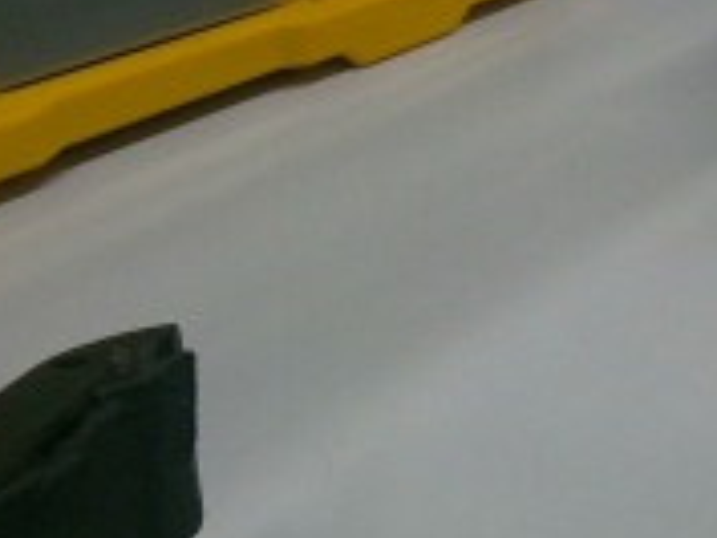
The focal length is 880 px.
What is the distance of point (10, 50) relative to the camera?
262mm

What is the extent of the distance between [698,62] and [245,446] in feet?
0.800

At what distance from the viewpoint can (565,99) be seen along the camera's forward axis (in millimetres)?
312

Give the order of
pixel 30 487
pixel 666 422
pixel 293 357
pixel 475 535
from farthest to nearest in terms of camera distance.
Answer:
pixel 293 357 > pixel 666 422 > pixel 475 535 > pixel 30 487

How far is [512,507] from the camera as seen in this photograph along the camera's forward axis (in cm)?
17.5

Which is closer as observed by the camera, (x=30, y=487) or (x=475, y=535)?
(x=30, y=487)

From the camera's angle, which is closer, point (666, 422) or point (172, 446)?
point (172, 446)

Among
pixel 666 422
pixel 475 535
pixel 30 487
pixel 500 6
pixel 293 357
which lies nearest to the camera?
pixel 30 487

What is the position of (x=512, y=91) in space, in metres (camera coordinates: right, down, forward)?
(0.056, -0.064, 0.316)

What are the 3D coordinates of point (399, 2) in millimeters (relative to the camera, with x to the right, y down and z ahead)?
(16, -96, 325)

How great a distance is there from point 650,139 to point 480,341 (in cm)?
11.9

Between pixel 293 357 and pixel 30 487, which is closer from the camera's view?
pixel 30 487

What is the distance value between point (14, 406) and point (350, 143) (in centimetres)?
22.0

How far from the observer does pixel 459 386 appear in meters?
0.203

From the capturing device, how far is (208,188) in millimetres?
270

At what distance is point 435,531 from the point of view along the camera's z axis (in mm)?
171

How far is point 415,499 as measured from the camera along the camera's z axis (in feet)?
0.584

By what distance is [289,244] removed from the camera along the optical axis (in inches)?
9.73

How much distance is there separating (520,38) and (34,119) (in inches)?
7.18

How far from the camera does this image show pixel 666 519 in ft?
0.555

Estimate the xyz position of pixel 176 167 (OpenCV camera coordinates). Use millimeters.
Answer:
(-52, -29, 278)

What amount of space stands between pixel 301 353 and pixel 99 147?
4.45 inches

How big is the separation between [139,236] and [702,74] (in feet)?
0.702
